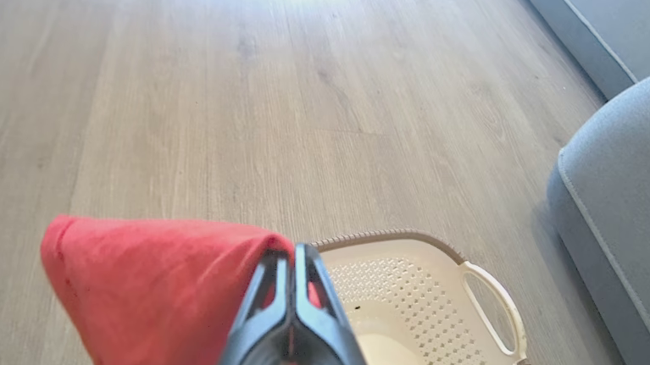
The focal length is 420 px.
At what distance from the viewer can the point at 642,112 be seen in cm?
58.3

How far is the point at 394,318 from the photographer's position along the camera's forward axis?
0.56 m

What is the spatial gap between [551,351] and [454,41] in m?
0.80

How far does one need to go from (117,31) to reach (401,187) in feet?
2.04

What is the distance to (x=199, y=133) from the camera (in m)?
0.70

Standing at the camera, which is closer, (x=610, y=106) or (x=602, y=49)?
(x=610, y=106)

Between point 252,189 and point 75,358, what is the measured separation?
33.1 cm

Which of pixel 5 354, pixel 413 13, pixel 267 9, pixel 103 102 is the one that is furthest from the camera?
pixel 413 13

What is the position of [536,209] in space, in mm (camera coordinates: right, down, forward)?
(398, 52, 802)

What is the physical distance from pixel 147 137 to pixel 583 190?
0.69 metres

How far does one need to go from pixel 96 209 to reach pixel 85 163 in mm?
89

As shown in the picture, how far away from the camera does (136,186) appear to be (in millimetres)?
602

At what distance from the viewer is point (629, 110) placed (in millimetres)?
601

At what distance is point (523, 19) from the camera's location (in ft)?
4.34

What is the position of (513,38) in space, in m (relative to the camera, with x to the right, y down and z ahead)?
(0.534, -0.409, 1.220)

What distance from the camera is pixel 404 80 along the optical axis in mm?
949

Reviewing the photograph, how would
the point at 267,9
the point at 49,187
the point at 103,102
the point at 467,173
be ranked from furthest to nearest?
the point at 267,9
the point at 467,173
the point at 103,102
the point at 49,187

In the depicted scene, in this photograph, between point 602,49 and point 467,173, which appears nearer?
point 467,173

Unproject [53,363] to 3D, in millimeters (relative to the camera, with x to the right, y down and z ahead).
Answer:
(-305, 203, 434)

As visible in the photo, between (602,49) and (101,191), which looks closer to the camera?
(101,191)

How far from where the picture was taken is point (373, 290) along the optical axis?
0.55m

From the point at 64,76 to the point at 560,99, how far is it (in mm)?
1109

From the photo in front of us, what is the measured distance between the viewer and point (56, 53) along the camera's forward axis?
718 mm
